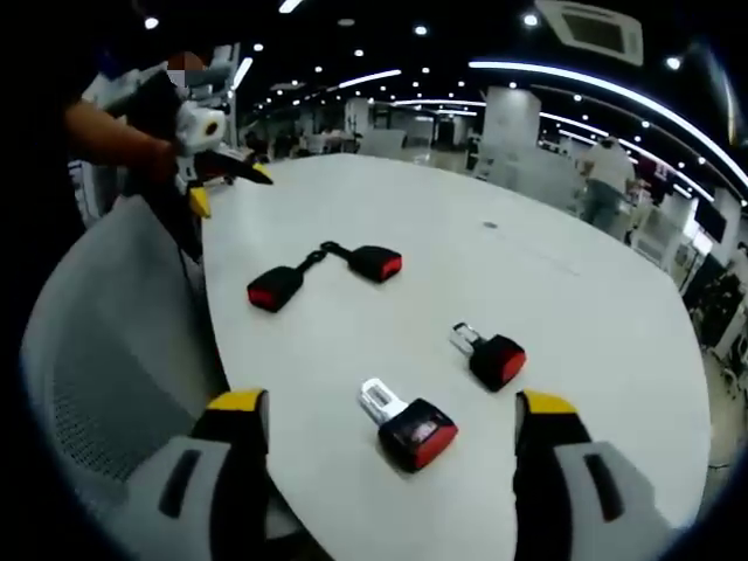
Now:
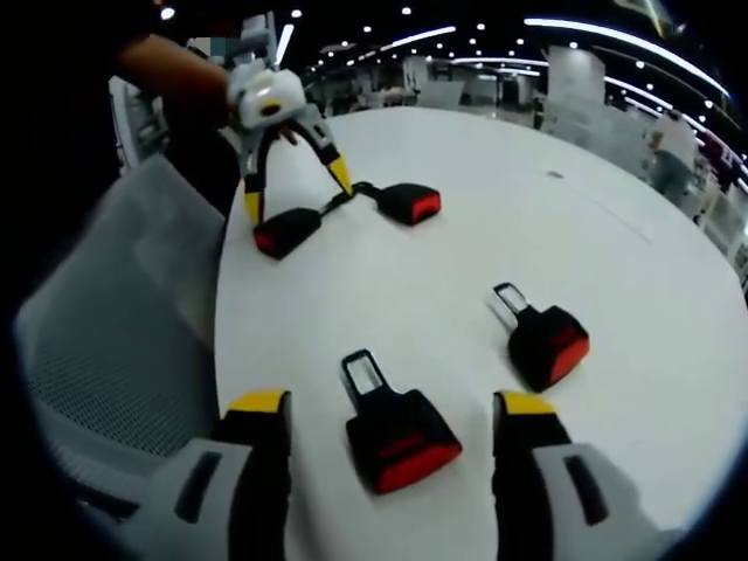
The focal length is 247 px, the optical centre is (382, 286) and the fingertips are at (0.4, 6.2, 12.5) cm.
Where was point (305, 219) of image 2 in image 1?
[292, 277]
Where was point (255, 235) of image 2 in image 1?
[248, 291]
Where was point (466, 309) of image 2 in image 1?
[432, 344]
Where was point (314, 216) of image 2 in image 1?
[299, 275]
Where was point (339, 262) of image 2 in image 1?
[329, 315]
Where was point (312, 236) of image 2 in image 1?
[298, 293]
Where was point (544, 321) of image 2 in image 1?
[491, 346]
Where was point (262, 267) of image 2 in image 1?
[260, 321]
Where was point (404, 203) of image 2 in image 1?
[375, 265]
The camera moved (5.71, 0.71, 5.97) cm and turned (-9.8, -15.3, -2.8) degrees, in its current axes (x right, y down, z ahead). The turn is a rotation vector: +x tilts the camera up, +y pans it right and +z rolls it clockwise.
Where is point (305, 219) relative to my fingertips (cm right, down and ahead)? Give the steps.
Same point in image 1: (292, 277)
Lens distortion: small
Without the rotation = (292, 277) rotated by (9.8, 15.3, 2.8) degrees = (362, 233)
Disparity in x = 362 - 305 = 57 px
Pixels from centre = 362 - 382 = -20 px
Depth = (focal length * move right - pixels from centre * move ahead) / disparity = (247 * 5.71 - (-20) * 5.97) / 57 = (1410.37 - (-119.4)) / 57 = 1529.77 / 57 = 26.8 cm
Right of the camera: about -8.8 cm
Down from the camera: about -7.8 cm
From the fingertips = (right, down, depth) - fingertips = (-8.8, -7.8, 26.8) - (0.4, 6.2, 12.5) = (-9.2, -14.0, 14.3) cm
If I closed now, would that point be between the fingertips? no
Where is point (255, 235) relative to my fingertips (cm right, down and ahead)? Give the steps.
Same point in image 1: (248, 291)
Lens distortion: large, but it has little effect on this depth
Without the rotation = (248, 291) rotated by (9.8, 15.3, 2.8) degrees = (324, 245)
Disparity in x = 324 - 255 = 69 px
Pixels from centre = 324 - 382 = -58 px
Depth = (focal length * move right - pixels from centre * move ahead) / disparity = (247 * 5.71 - (-58) * 5.97) / 69 = (1410.37 - (-346.26)) / 69 = 1756.63 / 69 = 25.5 cm
Right of the camera: about -14.7 cm
Down from the camera: about -5.9 cm
From the fingertips = (right, down, depth) - fingertips = (-14.7, -5.9, 25.5) - (0.4, 6.2, 12.5) = (-15.1, -12.1, 13.0) cm
If I closed now, would that point be between the fingertips? no
